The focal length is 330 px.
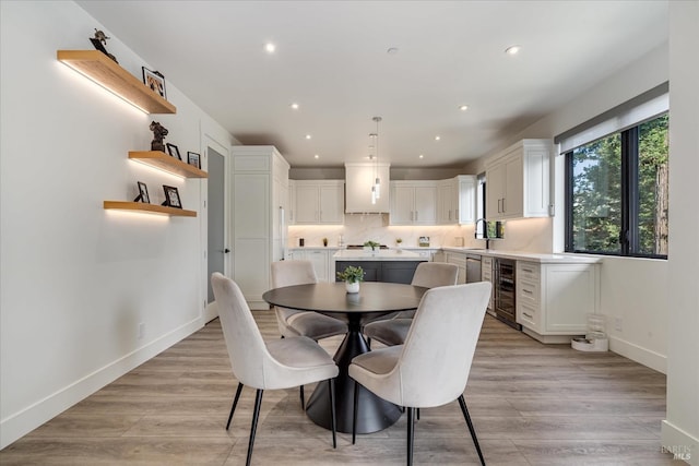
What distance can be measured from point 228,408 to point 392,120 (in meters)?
3.68

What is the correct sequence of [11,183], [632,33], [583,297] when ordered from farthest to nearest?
[583,297] > [632,33] > [11,183]

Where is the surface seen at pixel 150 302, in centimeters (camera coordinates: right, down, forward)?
(-182, 64, 302)

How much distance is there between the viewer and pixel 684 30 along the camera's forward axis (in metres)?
1.62

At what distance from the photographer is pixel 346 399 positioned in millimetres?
1985

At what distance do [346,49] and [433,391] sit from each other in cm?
253

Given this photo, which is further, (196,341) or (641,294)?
(196,341)

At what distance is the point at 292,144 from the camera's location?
554 cm

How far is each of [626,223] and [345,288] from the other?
2.80 metres

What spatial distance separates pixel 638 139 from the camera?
3070mm

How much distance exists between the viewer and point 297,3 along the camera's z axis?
215cm

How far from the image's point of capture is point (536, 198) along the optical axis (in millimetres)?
4148

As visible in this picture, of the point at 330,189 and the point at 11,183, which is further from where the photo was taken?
the point at 330,189

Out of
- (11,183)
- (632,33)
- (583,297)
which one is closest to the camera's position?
(11,183)

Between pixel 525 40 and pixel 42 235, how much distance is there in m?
3.58

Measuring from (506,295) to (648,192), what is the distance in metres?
1.86

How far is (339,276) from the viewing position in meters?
2.52

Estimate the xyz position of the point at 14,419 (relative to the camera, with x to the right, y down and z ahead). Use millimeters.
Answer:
(-1816, 1013, 1792)

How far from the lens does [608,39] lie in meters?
2.57

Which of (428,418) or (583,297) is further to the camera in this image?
(583,297)

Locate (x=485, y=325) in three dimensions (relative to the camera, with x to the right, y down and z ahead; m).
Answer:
(1.74, 1.19, 4.24)

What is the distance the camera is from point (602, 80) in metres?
3.27

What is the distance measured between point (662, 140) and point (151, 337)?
4837 millimetres
